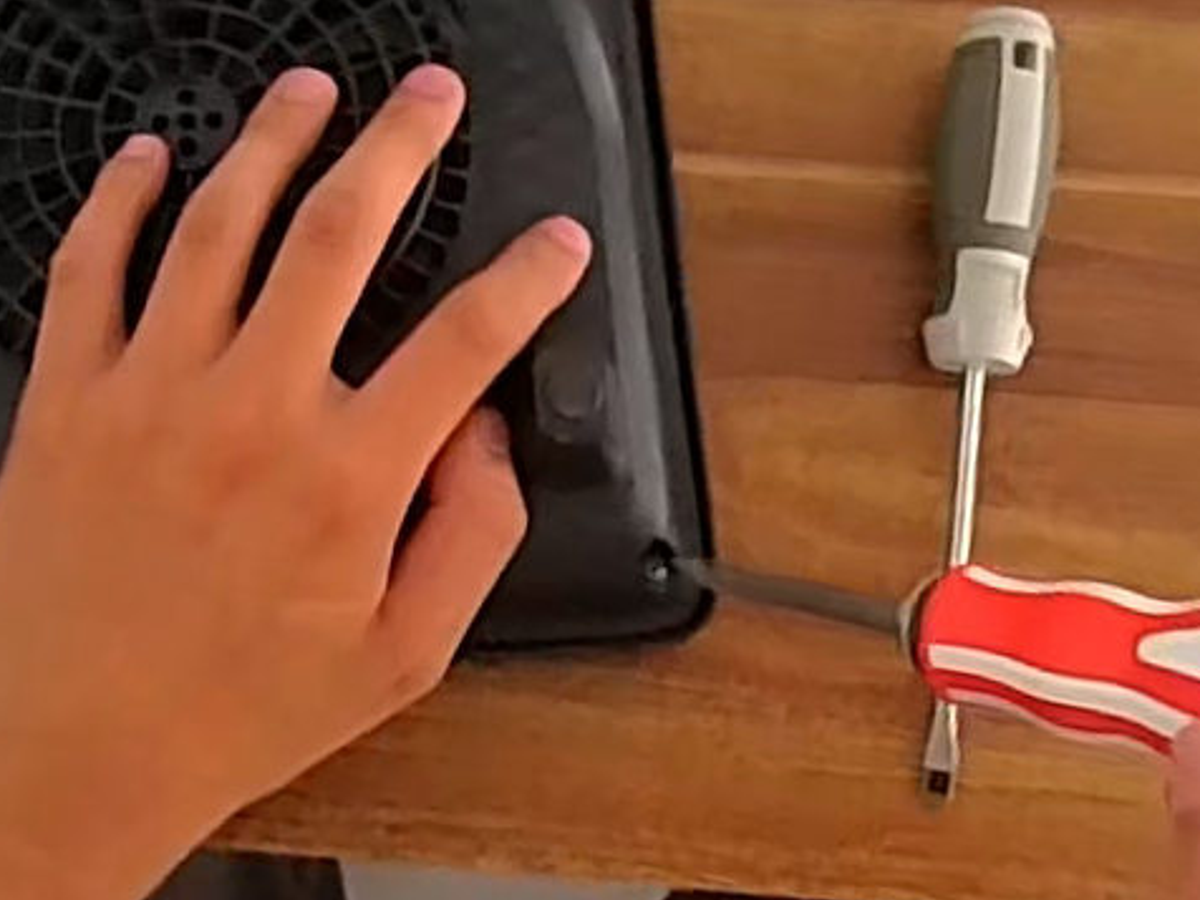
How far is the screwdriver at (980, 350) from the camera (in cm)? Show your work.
Opposite edges: (995, 7), (951, 796)
Physical size parallel to the image plane ≈ 18.8 cm
Size in pixels = √((995 - 951)² + (796 - 7)²) = 790 px
Focal length ≈ 1590 px
Distance = focal length × physical size / size in pixels = 1590 × 18.8 / 790 = 37.8 cm
